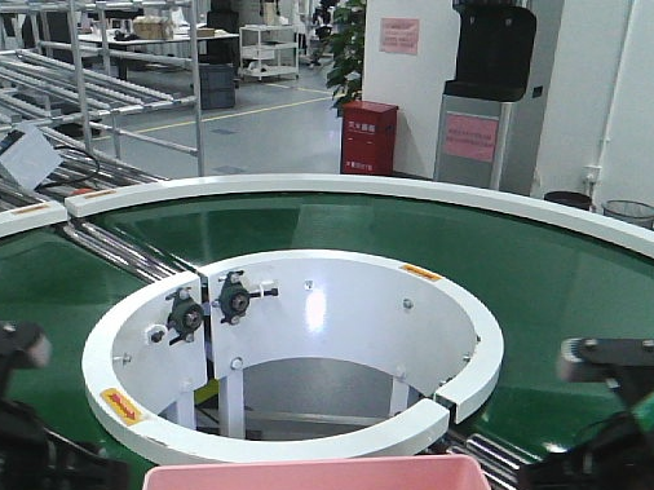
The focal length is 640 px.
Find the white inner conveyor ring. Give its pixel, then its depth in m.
(151, 353), 1.092 m
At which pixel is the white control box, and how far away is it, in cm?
(25, 154), 187.3 cm
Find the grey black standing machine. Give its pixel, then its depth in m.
(478, 149), 3.281 m
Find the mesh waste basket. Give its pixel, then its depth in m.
(648, 213), 3.283 m
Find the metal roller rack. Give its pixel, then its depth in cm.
(84, 75), 241.8 cm
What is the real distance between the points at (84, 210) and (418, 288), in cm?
84.8
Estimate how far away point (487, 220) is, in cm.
156.8
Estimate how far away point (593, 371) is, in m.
0.44
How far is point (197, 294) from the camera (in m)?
1.15
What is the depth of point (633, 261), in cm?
134.1
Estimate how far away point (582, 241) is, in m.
1.45
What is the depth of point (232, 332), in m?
1.25
